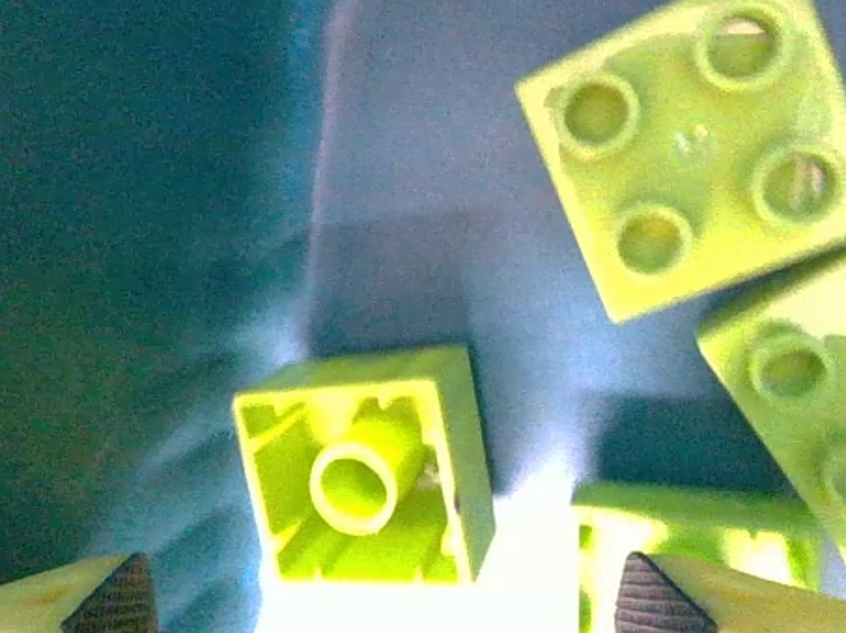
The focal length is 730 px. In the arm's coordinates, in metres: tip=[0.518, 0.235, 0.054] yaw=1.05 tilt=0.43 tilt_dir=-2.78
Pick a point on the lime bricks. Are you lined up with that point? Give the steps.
Lime bricks: pixel (363, 490)
Going straight down, the gripper lands at: (424, 529)
Gap right in the image ≈ -0.010 m
Gap up in the image ≈ 0.005 m
Image right, in the arm's axes = (cos(yaw), sin(yaw)) = (cos(1.05), sin(1.05)) = (0.498, 0.867)
Image up, in the arm's axes = (-sin(yaw), cos(yaw)) = (-0.867, 0.498)
Move = gap right × image right + gap up × image up = -0.010 × (0.498, 0.867) + 0.005 × (-0.867, 0.498) = (-0.009, -0.006) m
Goal = tip + move = (0.518, 0.235) + (-0.009, -0.006) = (0.509, 0.229) m
Distance to move = √((-0.009)² + (-0.006)²) = 0.011 m
Lined up (within 0.02 m)? 0.011 < 0.02, so yes
